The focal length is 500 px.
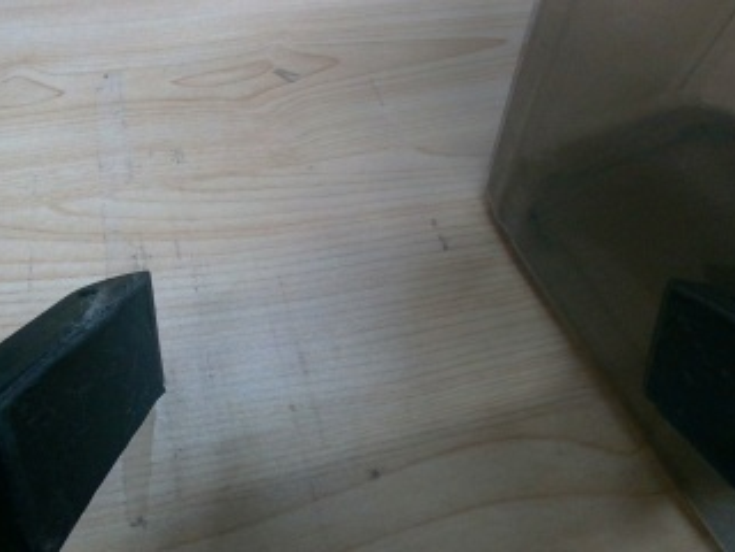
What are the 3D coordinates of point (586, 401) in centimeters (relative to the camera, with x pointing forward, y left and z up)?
(13.5, -5.9, -3.4)

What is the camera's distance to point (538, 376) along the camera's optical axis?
0.137m

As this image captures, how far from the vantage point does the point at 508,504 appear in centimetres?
12.1

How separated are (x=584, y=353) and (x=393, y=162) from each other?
0.278ft

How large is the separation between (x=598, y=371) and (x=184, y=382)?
0.112m

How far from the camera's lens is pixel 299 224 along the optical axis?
0.507 ft

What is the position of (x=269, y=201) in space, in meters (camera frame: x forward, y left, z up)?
(0.158, 0.031, 0.024)

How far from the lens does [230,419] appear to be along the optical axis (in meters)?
0.124

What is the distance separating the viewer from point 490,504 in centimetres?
12.0

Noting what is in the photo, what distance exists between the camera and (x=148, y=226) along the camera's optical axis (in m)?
0.149

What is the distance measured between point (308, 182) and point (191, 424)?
8.2 cm

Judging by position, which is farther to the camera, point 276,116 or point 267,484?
point 276,116

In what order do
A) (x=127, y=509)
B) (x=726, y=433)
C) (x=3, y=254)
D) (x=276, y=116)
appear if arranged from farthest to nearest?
1. (x=276, y=116)
2. (x=3, y=254)
3. (x=127, y=509)
4. (x=726, y=433)

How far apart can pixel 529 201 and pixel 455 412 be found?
0.060 metres

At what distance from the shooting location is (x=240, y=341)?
5.29 inches

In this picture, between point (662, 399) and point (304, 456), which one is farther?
point (304, 456)

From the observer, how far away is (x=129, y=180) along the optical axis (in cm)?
15.7
